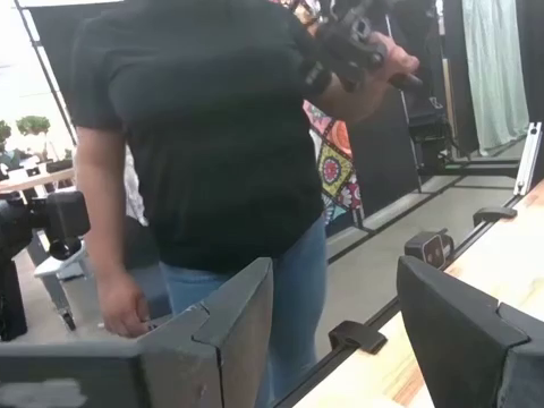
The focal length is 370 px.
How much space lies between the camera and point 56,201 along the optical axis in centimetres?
37.8

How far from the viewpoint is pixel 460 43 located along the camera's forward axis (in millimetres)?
3251

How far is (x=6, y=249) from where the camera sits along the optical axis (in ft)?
1.251

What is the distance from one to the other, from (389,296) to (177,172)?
65.16 inches

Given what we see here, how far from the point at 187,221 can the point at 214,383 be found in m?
0.563

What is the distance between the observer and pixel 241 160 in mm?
594

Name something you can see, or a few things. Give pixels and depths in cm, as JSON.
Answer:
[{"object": "dark shirt", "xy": [210, 135], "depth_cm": 57.4}]

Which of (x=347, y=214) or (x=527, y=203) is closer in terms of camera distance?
(x=527, y=203)

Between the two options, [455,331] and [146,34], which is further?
[146,34]

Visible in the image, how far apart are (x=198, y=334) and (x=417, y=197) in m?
3.443

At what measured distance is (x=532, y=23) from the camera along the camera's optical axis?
23.46 inches

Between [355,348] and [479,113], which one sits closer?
[355,348]

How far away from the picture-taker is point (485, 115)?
3358 millimetres

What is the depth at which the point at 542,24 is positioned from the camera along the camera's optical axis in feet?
1.936

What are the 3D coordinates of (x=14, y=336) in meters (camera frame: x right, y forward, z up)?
(-0.264, 0.397, -0.136)

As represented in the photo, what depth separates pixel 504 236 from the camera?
505mm

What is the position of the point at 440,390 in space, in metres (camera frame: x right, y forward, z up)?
(0.037, 0.078, -0.041)

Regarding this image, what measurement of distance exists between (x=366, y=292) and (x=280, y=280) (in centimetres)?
145.9
